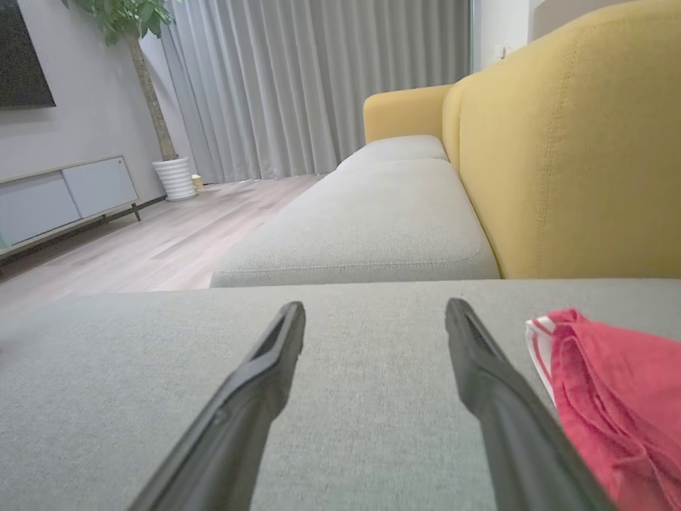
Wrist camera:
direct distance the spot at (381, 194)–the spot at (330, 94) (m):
3.08
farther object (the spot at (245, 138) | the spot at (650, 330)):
spot at (245, 138)
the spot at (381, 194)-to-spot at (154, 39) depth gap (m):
2.74
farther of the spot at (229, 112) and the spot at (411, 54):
spot at (229, 112)
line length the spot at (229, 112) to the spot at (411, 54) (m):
1.96
